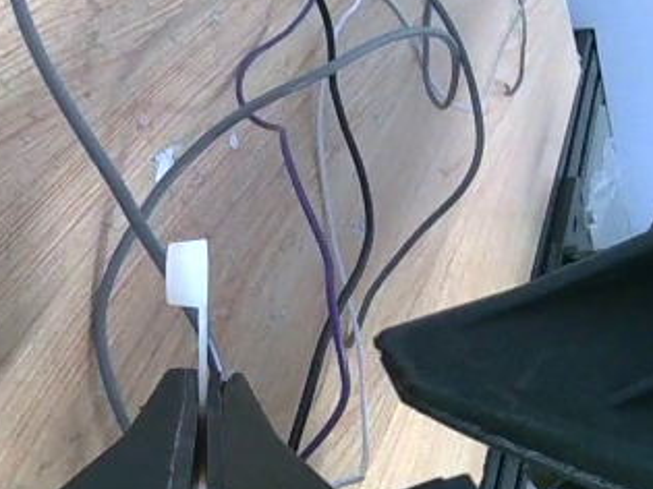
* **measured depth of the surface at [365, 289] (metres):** 0.304
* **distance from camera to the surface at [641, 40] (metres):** 0.766
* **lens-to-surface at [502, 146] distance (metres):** 0.485
